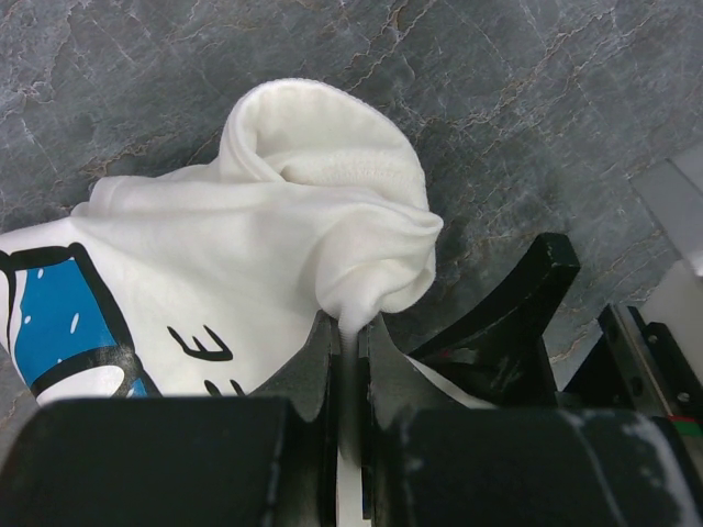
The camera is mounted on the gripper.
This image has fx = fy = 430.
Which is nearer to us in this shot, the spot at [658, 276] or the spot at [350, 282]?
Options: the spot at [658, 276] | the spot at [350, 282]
the spot at [350, 282]
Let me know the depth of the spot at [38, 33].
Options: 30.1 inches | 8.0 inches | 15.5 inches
8.0 inches
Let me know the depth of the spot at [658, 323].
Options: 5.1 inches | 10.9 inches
5.1 inches
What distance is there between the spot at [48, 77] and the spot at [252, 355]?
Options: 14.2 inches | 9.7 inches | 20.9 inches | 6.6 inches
6.6 inches
